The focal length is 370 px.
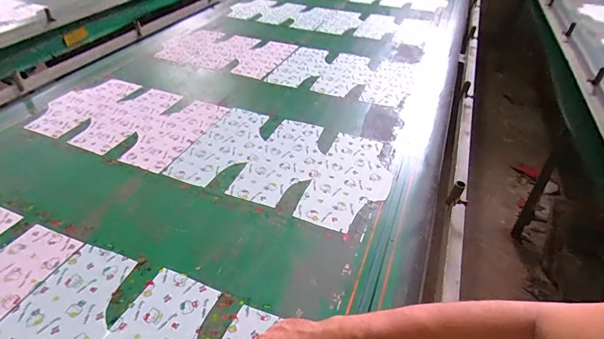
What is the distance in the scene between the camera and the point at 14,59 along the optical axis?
5.883 ft

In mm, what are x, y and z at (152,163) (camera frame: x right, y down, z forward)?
(-367, -16, 910)

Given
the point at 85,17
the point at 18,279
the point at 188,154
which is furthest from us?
the point at 85,17

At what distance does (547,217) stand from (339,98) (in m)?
1.63

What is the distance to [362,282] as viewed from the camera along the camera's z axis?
0.65 m

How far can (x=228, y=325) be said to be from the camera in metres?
0.58

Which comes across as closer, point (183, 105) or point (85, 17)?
point (183, 105)

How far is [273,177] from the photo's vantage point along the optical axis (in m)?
0.86

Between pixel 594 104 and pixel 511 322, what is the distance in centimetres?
122.8

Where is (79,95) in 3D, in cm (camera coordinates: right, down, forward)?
(-70.9, -23.5, 117.9)

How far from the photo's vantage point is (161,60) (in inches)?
56.08

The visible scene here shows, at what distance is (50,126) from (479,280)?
200.4 cm

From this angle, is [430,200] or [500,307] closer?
[500,307]

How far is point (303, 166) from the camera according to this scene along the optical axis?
902 mm

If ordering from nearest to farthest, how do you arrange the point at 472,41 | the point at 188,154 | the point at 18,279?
the point at 18,279 < the point at 188,154 < the point at 472,41

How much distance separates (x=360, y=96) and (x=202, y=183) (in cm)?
61.9

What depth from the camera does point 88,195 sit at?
2.655 ft

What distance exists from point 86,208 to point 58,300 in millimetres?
222

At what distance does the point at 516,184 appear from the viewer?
7.990ft

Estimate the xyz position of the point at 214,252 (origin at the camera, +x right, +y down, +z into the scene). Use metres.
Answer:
(-0.158, 0.151, 0.672)

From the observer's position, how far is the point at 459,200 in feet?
2.56

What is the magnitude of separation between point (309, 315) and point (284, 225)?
0.20m

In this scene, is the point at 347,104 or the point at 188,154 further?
the point at 347,104
